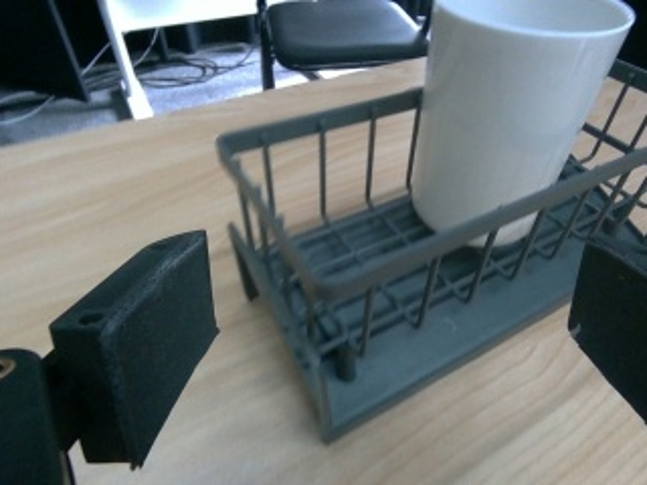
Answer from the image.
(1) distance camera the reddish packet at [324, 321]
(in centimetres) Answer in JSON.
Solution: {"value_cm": null}
(2) Which is nearer to us in this shot, the spot at pixel [203, 457] or the spot at pixel [534, 263]? Answer in JSON.
Solution: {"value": "spot at pixel [203, 457]"}
(3) What's the range from the camera to the cup at [510, 112]? (in centimetres) Answer in JSON.
Solution: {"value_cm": 16}
(4) Does the spot at pixel [502, 382] lie beyond 40 centimetres of the camera? Answer in JSON.
Solution: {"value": false}
